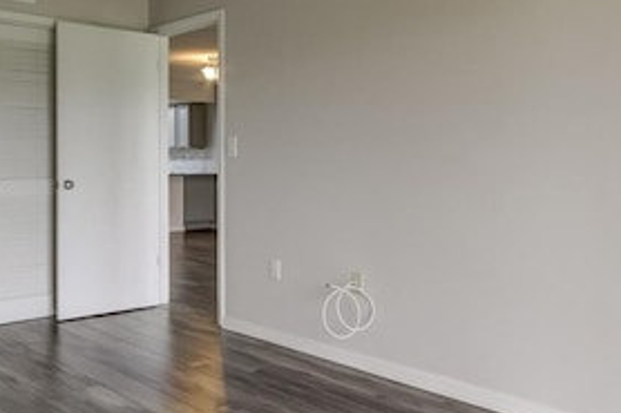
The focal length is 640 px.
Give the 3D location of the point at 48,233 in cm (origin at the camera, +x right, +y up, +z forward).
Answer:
(-188, -18, 448)

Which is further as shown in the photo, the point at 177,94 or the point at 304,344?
the point at 177,94

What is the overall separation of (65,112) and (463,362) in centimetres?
300

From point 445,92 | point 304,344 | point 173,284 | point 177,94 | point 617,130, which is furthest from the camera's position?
point 177,94

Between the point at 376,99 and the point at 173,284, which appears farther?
the point at 173,284

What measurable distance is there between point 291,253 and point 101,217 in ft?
4.98

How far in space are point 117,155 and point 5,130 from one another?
2.54ft

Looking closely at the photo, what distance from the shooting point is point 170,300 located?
508 centimetres

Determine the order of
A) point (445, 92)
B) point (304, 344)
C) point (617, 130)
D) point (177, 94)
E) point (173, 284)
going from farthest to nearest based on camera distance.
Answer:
point (177, 94)
point (173, 284)
point (304, 344)
point (445, 92)
point (617, 130)

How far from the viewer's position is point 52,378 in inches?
129

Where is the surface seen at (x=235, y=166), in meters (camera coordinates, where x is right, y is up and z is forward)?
(-0.51, 0.27, 4.21)

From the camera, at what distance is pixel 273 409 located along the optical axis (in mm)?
2998

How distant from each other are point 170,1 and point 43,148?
4.72 ft

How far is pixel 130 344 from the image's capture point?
3.89m

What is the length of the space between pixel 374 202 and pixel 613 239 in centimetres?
119

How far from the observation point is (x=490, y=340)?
120 inches

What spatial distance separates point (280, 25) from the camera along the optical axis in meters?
3.87

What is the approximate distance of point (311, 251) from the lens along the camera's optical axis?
3.81m

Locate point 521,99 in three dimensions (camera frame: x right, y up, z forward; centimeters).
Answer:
(91, 48, 285)

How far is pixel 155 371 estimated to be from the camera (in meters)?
3.44

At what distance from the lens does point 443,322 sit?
3220 millimetres

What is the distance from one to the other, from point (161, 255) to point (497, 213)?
2.80 meters

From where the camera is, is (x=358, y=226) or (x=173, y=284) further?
(x=173, y=284)
